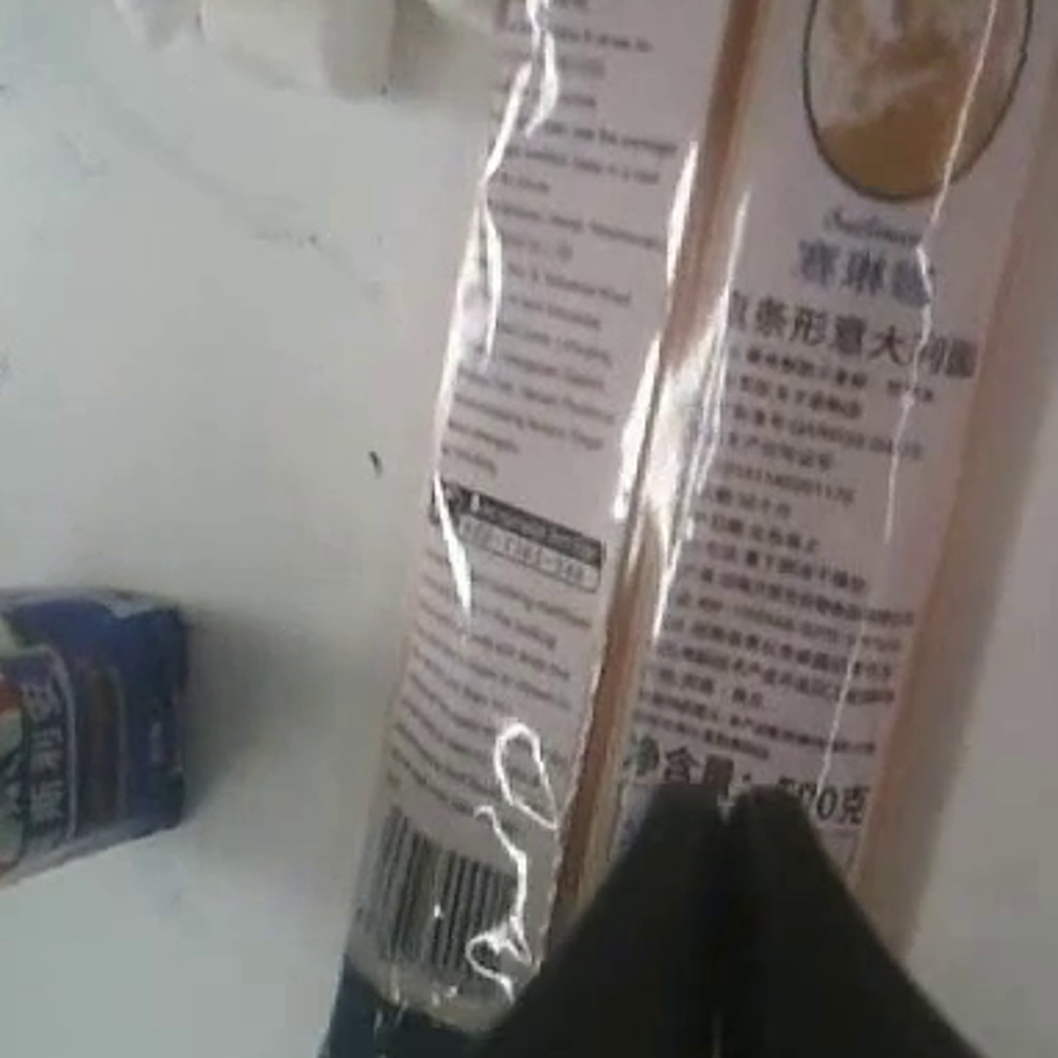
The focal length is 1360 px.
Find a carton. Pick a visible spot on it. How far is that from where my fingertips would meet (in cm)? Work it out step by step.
Where the fingertips would meet: at (719, 890), depth ≈ 12.0 cm
Carton: at (9, 754), depth ≈ 23.8 cm
Forward = object depth - fingertip depth = 23.8 - 12.0 = 11.8 cm
Right of the fingertips ≈ -12.3 cm
Down from the fingertips ≈ 0.7 cm
Total distance = √(forward² + right² + down²) = √(11.8² + (-12.3)² + 0.7²) = 17.1 cm
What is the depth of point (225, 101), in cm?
26.5
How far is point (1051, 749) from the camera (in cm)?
22.0
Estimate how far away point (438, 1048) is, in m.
0.24
